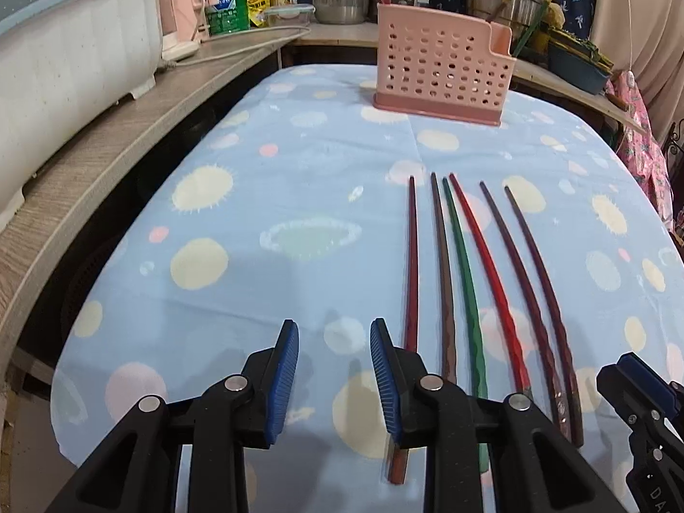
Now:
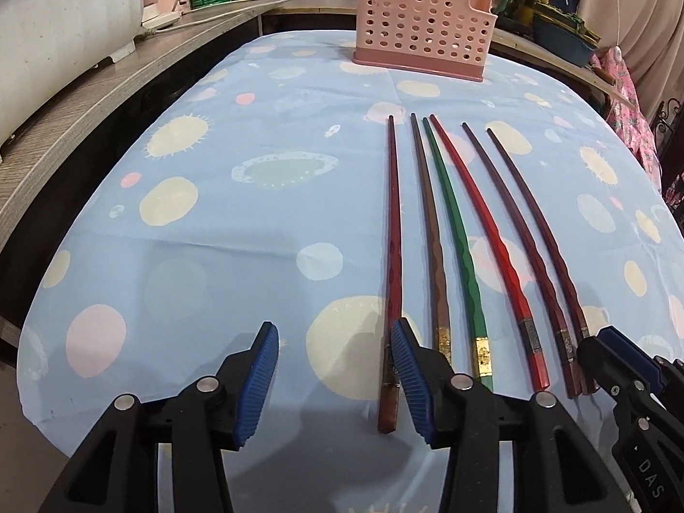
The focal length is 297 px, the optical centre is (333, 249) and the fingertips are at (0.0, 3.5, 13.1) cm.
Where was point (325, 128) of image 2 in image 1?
[348, 190]
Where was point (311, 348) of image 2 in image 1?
[336, 415]
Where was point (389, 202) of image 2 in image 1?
[408, 275]
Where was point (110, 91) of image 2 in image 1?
[134, 141]
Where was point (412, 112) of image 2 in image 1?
[432, 172]
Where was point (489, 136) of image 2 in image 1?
[505, 195]
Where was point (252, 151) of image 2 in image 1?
[278, 213]
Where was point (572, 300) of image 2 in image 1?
[568, 366]
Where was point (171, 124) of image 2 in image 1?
[195, 173]
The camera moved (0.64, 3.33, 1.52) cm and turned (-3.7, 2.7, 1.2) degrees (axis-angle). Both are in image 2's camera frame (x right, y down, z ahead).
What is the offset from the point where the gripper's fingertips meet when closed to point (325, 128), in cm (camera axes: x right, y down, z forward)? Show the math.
In image 1: (348, 190)
Lens distortion: too large to triangulate
Estimated depth ≈ 22.9 cm
Right of the camera ≈ -0.7 cm
Down from the camera ≈ -9.9 cm
From the fingertips = (right, down, depth) − fingertips = (-0.7, -9.9, 22.9) − (0.0, 3.5, 13.1) = (-0.7, -13.4, 9.8) cm
Between the fingers? no
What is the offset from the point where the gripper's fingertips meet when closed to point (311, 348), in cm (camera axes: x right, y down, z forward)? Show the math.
In image 1: (336, 415)
Lens distortion: too large to triangulate
Estimated depth ≈ 12.8 cm
Right of the camera ≈ -1.0 cm
Down from the camera ≈ 4.5 cm
From the fingertips = (right, down, depth) − fingertips = (-1.0, 4.5, 12.8) − (0.0, 3.5, 13.1) = (-1.0, 1.0, -0.3) cm
Between the fingers? yes
